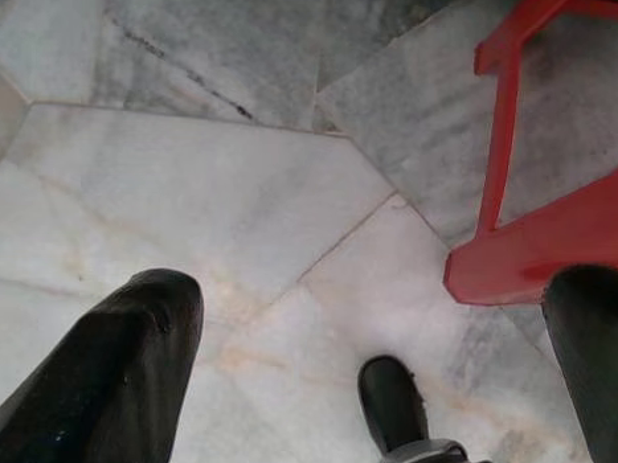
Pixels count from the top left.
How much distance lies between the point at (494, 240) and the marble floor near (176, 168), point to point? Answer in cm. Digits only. 39.9
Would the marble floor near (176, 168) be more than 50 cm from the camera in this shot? yes
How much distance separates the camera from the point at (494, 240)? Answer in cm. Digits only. 52.1
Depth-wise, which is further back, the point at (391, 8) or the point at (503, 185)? point at (391, 8)
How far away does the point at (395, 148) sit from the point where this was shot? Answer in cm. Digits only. 67.9
